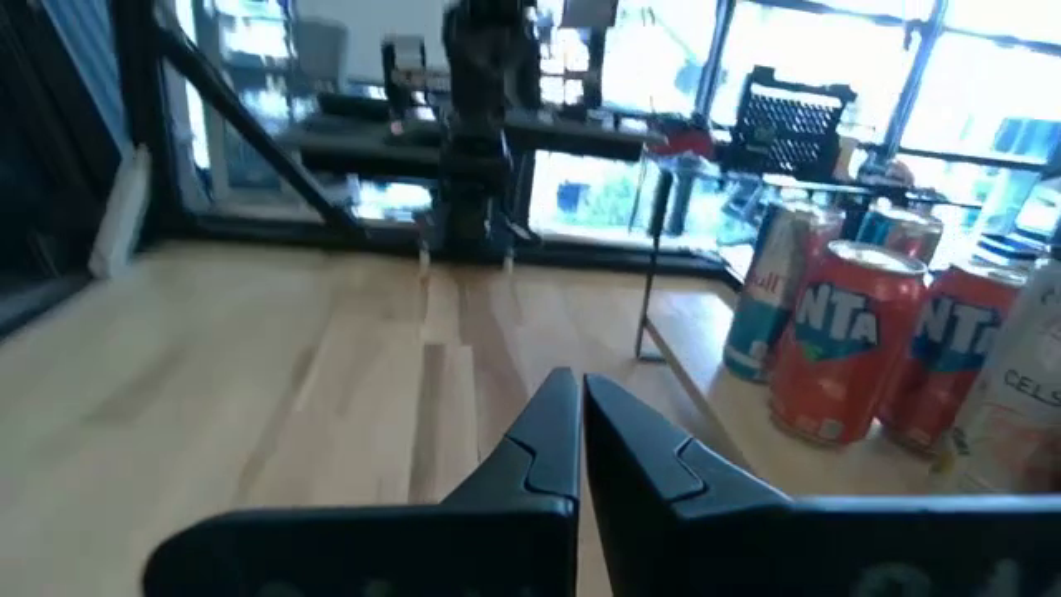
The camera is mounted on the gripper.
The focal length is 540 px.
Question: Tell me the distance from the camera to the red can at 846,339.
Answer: 314 mm.

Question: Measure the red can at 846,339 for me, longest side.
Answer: 128 mm.

